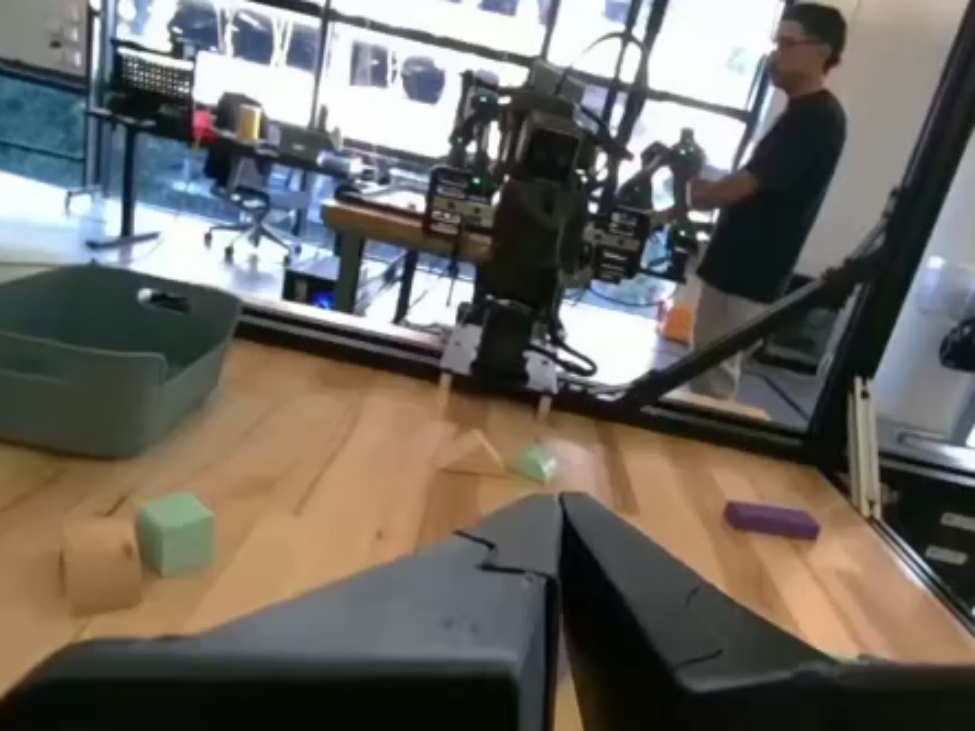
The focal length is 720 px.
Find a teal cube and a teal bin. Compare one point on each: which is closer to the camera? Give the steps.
Teal cube: at (177, 518), depth ≈ 37.3 cm
Teal bin: at (38, 386), depth ≈ 43.2 cm
Compare the depths: 37.3 < 43.2
Closer to the camera: teal cube
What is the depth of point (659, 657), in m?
0.060
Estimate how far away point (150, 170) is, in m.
4.478
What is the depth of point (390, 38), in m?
3.890
